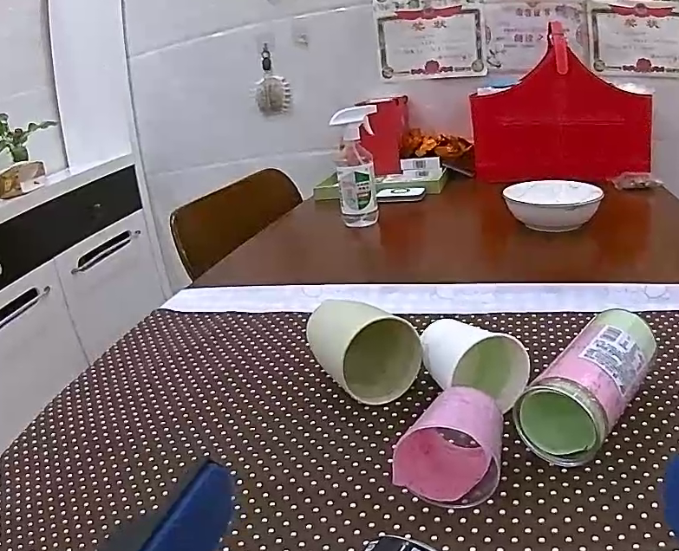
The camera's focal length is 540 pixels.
How much more distant than point (677, 427) is point (9, 466)? Report lengths in inches.
3.6
nearer the camera? point (666, 71) or point (360, 254)
point (360, 254)
Depth difference? point (677, 60) vs. point (325, 320). Report lengths in inches.
23.6
Can you tell if point (650, 407) is more than 8 in away from the camera?
Yep
Estimate the true distance between point (650, 407) and point (666, 71). Report lengths in inches.
44.6
